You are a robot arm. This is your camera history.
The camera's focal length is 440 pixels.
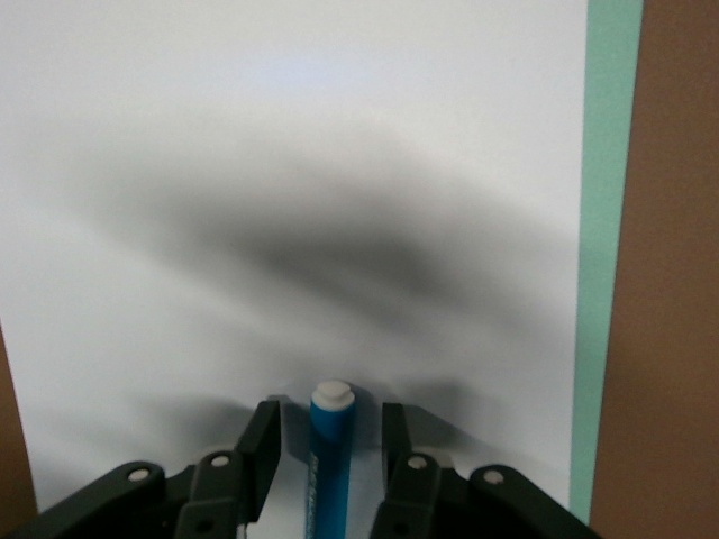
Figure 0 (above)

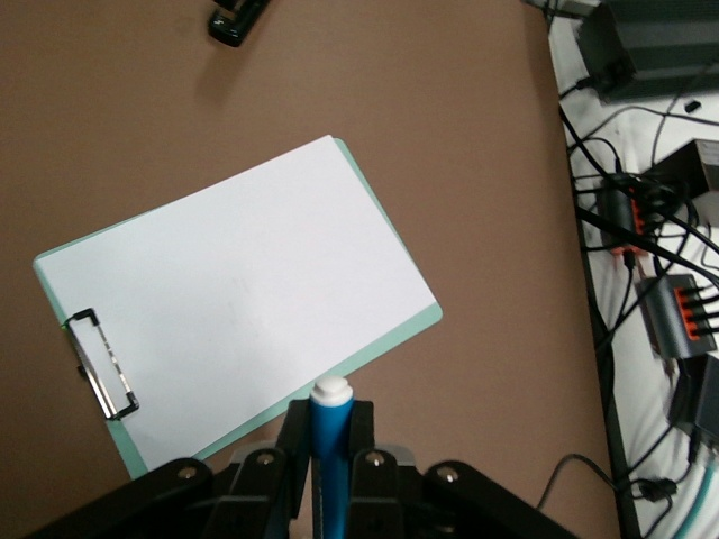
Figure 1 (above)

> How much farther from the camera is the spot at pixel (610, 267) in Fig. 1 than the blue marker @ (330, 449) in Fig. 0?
35.7cm
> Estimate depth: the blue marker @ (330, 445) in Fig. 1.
15.2cm
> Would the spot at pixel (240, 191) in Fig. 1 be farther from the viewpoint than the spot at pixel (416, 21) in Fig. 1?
no
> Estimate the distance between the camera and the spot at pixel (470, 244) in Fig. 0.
15.0cm
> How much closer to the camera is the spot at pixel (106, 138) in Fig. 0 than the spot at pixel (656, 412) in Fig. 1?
32.3cm
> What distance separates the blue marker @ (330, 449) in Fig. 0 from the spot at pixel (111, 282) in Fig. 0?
9.9cm
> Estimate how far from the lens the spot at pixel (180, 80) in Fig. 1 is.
44.7cm
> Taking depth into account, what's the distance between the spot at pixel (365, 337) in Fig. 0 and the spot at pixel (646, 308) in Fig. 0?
10.1cm
